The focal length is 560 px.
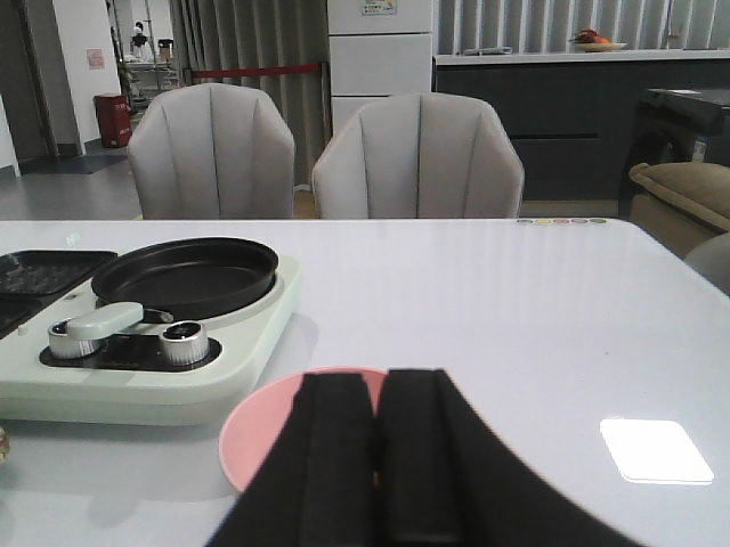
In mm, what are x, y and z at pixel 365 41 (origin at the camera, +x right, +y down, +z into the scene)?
(19, -1207, 3110)

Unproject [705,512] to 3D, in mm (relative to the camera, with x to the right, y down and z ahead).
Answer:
(206, 151, 339)

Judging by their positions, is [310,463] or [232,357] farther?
[232,357]

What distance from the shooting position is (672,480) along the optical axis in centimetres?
36.5

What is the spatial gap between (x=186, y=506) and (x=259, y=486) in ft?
1.052

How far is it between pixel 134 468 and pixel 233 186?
1.487m

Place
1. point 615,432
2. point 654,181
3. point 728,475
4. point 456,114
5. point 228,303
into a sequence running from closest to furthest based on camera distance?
point 728,475
point 615,432
point 228,303
point 456,114
point 654,181

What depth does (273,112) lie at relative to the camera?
5.722 feet

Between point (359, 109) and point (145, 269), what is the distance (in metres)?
0.894

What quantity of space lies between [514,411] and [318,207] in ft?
2.997

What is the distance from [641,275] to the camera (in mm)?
677

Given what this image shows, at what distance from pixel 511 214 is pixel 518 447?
0.876m

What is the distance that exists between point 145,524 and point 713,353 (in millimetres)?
481

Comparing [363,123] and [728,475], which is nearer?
[728,475]

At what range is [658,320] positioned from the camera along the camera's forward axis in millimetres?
571

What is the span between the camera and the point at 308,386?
107 mm

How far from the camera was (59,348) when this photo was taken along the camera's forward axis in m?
0.406

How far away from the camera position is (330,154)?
1.295 m

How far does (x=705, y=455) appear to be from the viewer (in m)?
0.386

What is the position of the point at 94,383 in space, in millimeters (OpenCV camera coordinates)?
(-181, 83, 382)

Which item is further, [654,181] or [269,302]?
[654,181]

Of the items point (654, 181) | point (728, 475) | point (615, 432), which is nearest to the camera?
point (728, 475)

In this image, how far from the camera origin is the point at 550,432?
41.2 cm
